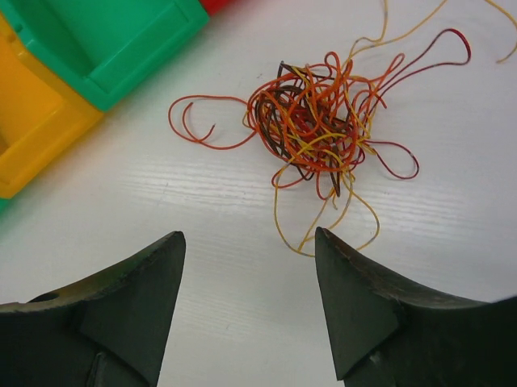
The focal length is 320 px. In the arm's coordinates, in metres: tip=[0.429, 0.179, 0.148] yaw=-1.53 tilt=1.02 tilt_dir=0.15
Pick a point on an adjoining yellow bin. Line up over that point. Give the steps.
Adjoining yellow bin: pixel (45, 116)
Where the gripper would land: (279, 237)
Offset right in the image: about -0.187 m
Offset up in the image: about 0.101 m
Image right, in the arm's axes = (cos(yaw), sin(yaw)) = (cos(-1.53), sin(-1.53)) = (0.041, -0.999)
Image up, in the arm's axes = (-sin(yaw), cos(yaw)) = (0.999, 0.041)
Move = offset right * image right + offset up * image up = -0.187 * (0.041, -0.999) + 0.101 * (0.999, 0.041) = (0.093, 0.191) m
Target = tip + move = (0.429, 0.179) + (0.093, 0.191) = (0.522, 0.370) m
Length of the move = sqrt(0.093^2 + 0.191^2) = 0.212 m
Lined up to begin with (within 0.02 m)? 0.212 >= 0.02, so no
